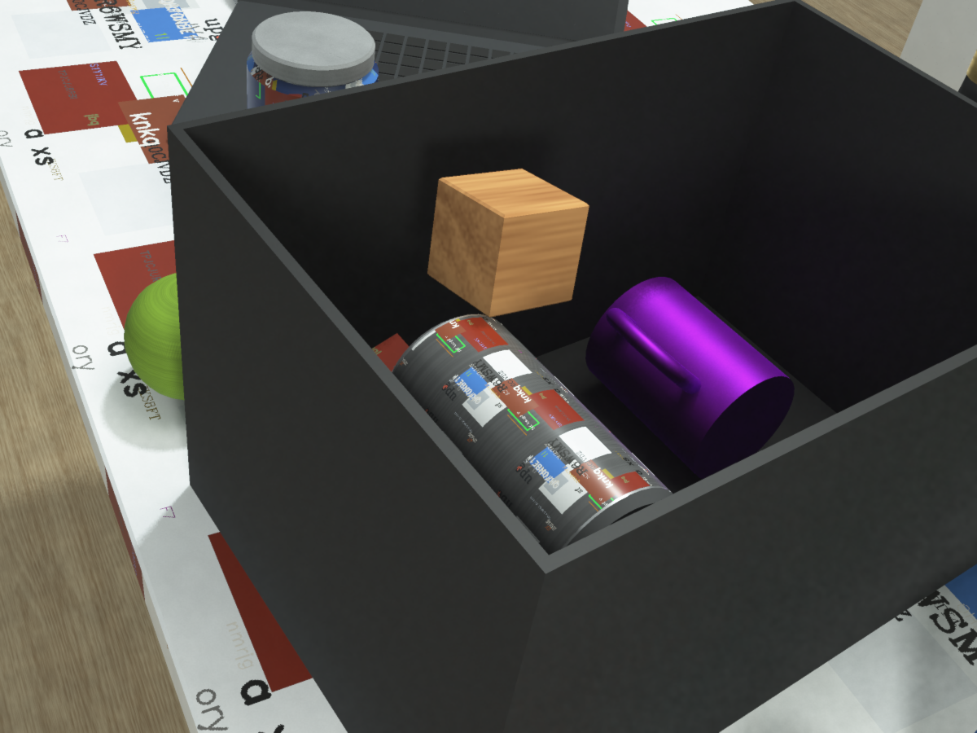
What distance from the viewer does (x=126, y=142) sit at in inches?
33.22

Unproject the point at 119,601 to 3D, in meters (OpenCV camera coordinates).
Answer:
(-0.503, 0.320, 1.540)

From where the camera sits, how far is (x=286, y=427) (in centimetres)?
45.7

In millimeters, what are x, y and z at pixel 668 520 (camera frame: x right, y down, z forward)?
(55, 47, 345)

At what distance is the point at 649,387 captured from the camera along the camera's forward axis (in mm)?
641

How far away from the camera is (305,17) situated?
2.467 feet

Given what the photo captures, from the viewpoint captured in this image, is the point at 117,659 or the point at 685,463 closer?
the point at 685,463

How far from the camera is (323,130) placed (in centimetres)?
50.6

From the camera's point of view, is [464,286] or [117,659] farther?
[117,659]

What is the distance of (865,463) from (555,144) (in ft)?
0.859

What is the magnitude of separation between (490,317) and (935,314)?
29.0cm

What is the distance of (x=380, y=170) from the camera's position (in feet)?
1.777

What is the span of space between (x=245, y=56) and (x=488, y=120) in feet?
1.472

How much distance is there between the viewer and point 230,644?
54.0cm

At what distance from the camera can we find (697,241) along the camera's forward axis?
29.40 inches

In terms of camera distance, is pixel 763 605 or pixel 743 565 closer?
pixel 743 565

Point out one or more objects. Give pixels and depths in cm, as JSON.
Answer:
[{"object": "mug", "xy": [696, 387], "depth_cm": 61.4}]

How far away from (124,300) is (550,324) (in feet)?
0.881
